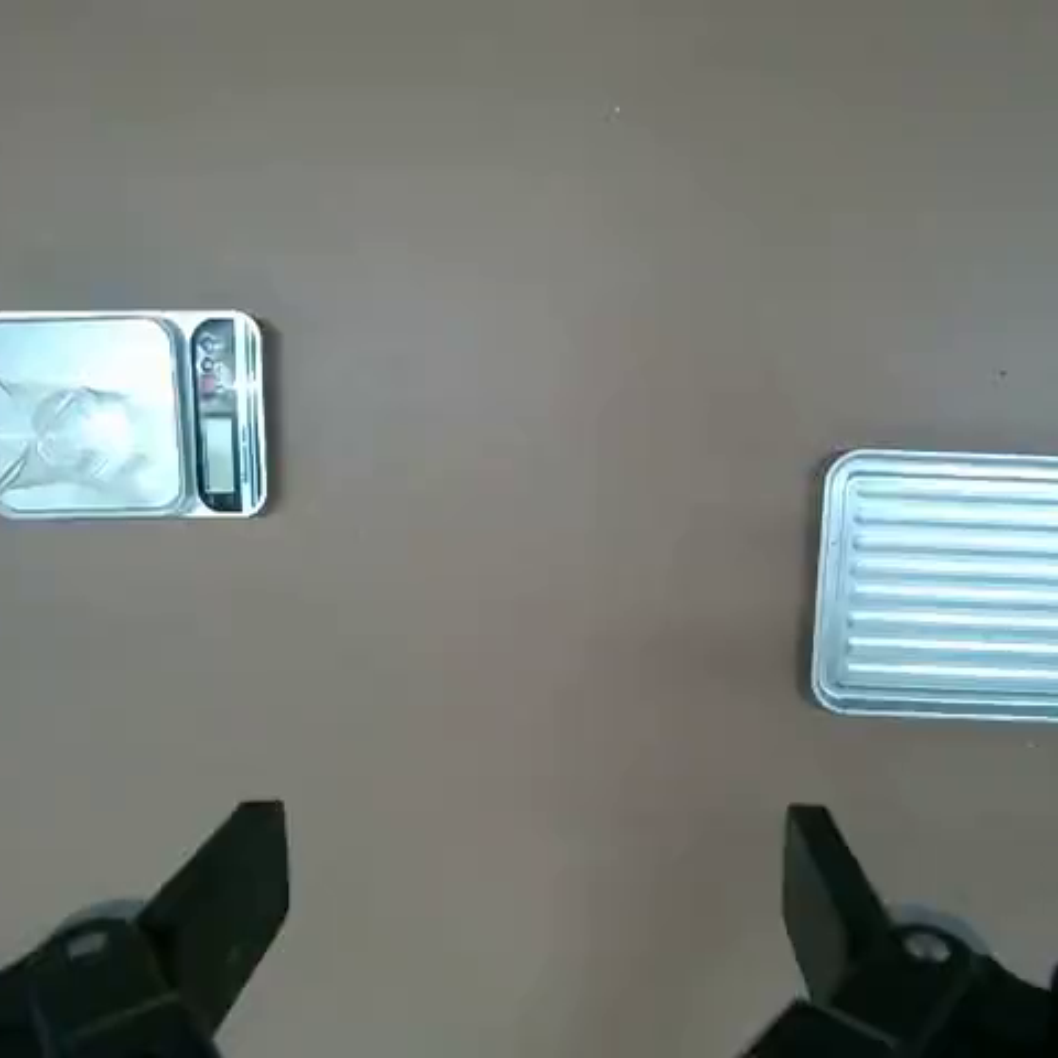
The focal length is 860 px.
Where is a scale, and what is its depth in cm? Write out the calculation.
Pixel: (170, 380)
Edge pixels: (118, 313), (121, 516)
Span in the image = √((121 − 118)² + (516 − 313)²) = 203 px
True span ≈ 14.6 cm
Depth = focal length × true span ÷ span in the image = 860 × 14.6 ÷ 203 = 61.9 cm
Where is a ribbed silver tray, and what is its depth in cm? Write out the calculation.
Pixel: (992, 585)
Edge pixels: (988, 717), (999, 457)
Span in the image = √((999 − 988)² + (717 − 457)²) = 260 px
True span ≈ 19.5 cm
Depth = focal length × true span ÷ span in the image = 860 × 19.5 ÷ 260 = 64.5 cm
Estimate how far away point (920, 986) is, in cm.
8.9
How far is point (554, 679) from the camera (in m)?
0.655
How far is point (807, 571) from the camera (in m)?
0.641
